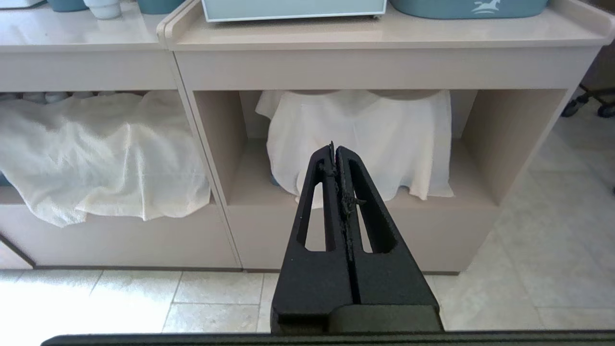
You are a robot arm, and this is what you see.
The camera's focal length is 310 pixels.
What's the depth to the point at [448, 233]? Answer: 99.7 cm.
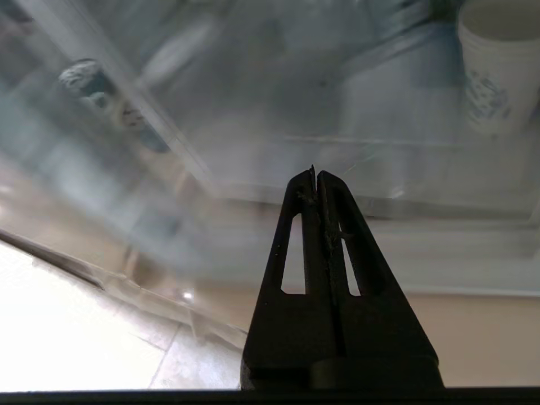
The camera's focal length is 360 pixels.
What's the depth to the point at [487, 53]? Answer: 24.1 cm.
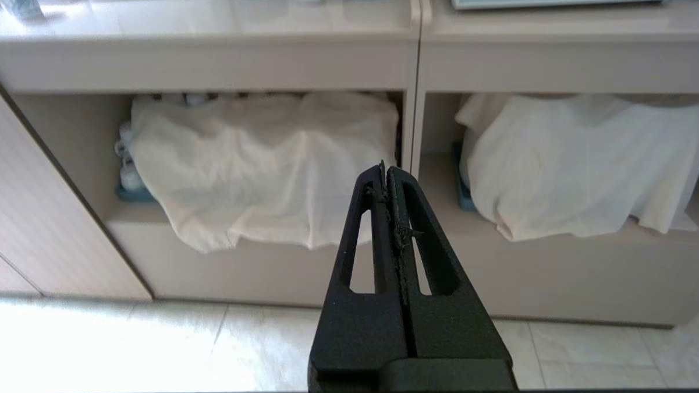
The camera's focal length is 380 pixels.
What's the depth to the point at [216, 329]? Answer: 119.9 cm.
